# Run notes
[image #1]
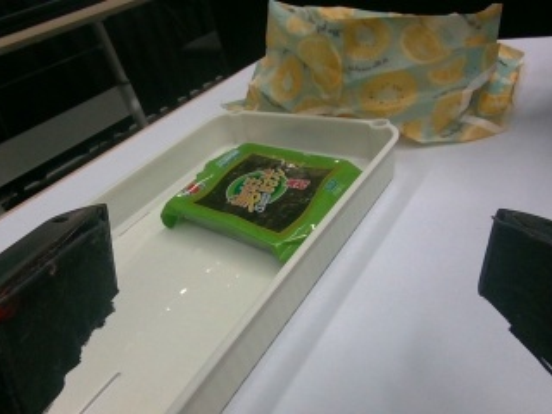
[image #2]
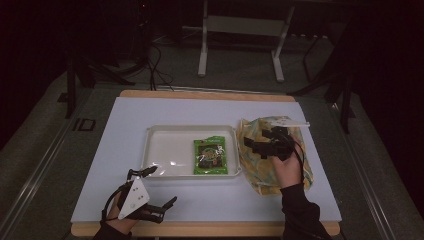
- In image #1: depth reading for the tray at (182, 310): 245 mm
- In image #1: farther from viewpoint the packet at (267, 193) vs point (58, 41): Point (58, 41)
